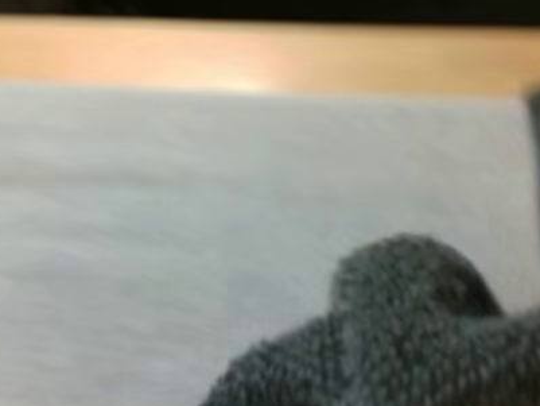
Prompt: Tell me how far into the scene the spot at pixel (206, 51) sits, measured from the camera.
Response: approx. 52.6 cm

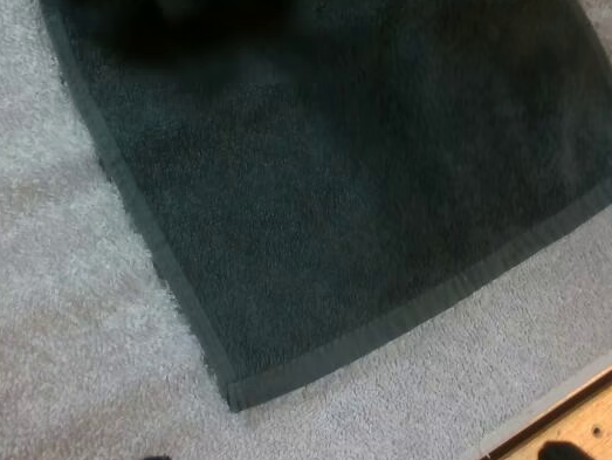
Prompt: Tell me how far into the scene the spot at pixel (1, 56) sits, measured from the camera.
Response: approx. 31.0 cm

